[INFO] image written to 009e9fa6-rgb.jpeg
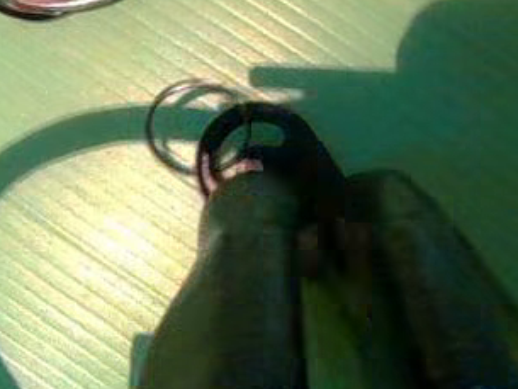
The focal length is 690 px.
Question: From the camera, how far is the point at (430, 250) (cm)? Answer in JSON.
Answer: {"estimate_cm": 7.6}

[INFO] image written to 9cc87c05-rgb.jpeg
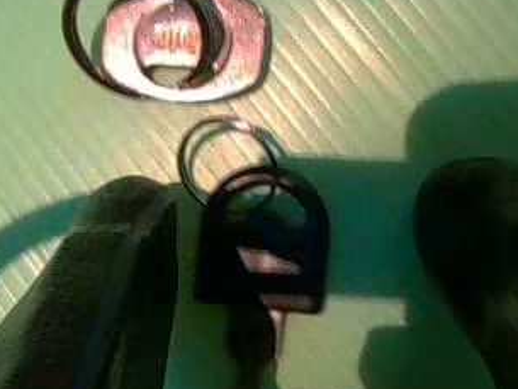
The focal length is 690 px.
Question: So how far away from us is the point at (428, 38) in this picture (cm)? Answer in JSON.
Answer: {"estimate_cm": 11.0}

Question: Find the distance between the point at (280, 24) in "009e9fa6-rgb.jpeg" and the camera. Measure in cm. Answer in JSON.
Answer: {"estimate_cm": 11.6}

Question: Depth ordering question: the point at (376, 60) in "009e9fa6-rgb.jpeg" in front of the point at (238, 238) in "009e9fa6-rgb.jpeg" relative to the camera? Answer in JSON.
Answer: {"estimate": false}

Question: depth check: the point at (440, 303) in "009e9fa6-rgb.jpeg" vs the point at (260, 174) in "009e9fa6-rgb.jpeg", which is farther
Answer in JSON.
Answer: {"estimate": "point at (260, 174) in \"009e9fa6-rgb.jpeg\""}

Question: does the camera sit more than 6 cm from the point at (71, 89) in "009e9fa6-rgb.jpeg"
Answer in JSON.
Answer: {"estimate": true}

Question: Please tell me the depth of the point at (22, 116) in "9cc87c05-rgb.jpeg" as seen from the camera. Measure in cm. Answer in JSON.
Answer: {"estimate_cm": 11.8}

